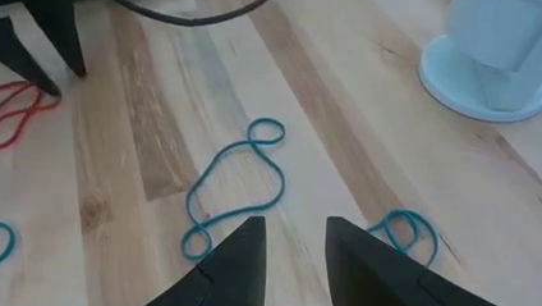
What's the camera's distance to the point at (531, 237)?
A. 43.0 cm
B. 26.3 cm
B
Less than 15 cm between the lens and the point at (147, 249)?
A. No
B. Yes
A
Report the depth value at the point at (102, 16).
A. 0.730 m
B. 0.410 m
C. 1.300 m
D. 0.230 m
B
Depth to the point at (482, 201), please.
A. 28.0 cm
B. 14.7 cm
A
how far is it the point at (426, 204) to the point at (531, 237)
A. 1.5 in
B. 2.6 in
B
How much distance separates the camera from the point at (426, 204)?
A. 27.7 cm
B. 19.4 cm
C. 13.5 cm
A
